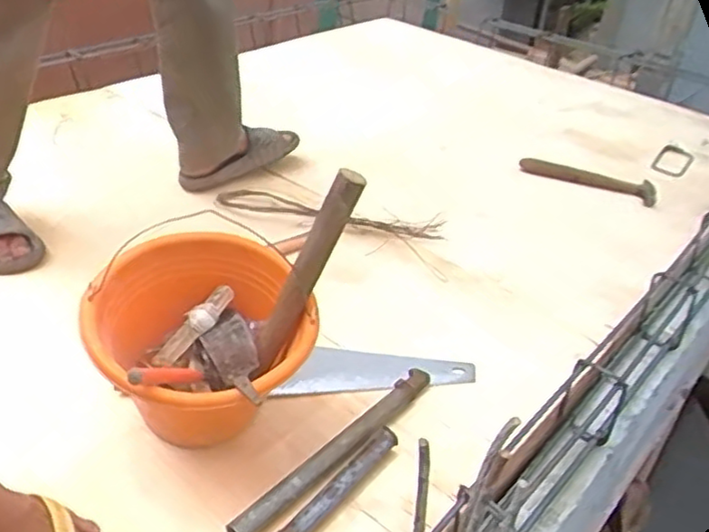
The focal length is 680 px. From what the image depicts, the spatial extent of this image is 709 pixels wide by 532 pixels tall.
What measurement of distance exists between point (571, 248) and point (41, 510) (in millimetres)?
1102

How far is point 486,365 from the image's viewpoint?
43.52 inches

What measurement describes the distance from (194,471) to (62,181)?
3.266 feet

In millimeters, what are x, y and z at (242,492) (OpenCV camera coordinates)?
(-128, 260, 783)

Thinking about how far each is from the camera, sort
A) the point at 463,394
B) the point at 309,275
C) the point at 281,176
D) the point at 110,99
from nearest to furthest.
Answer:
1. the point at 309,275
2. the point at 463,394
3. the point at 281,176
4. the point at 110,99

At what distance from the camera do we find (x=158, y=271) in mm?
878

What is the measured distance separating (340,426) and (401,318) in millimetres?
317

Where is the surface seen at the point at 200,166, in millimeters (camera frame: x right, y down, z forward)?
(-276, -179, 1221)

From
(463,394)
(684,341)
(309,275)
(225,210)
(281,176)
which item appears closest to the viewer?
(309,275)

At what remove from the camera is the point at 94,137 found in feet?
5.32

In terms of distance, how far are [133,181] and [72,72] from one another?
448 mm

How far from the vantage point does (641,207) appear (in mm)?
1468

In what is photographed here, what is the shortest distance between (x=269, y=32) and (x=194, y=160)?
1.37 meters

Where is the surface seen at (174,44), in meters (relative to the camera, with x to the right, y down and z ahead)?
(-0.306, -0.375, 1.156)

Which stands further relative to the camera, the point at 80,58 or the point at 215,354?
the point at 80,58

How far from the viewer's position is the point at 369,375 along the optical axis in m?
0.94

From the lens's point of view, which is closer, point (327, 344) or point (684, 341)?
point (327, 344)

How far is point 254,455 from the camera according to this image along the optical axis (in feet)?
2.72

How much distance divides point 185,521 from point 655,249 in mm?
989

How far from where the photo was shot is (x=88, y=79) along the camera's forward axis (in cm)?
177.6

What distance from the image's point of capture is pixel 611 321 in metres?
1.11

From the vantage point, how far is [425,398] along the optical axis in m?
0.94

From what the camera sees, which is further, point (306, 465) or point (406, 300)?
point (406, 300)
